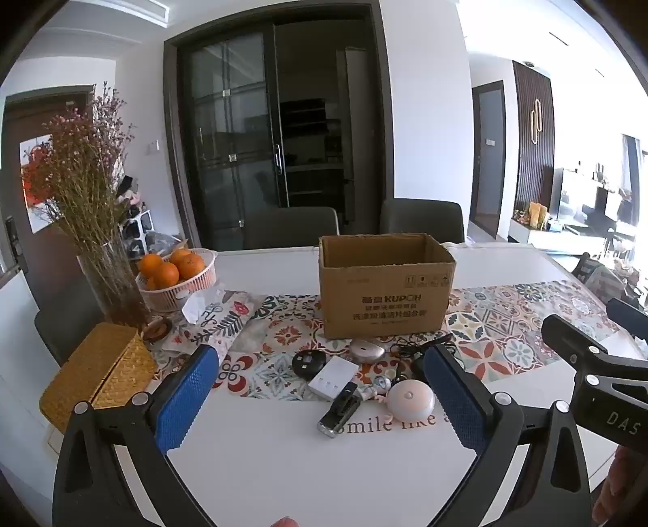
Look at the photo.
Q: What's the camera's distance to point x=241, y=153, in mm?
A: 1548 mm.
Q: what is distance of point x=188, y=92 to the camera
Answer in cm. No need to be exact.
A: 128 cm.
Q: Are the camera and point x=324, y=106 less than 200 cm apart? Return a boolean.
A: True
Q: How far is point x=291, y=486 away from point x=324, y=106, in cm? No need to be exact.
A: 193 cm.
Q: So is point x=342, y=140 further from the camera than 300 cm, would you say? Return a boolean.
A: False
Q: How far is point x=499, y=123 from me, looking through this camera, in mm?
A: 2282 mm.
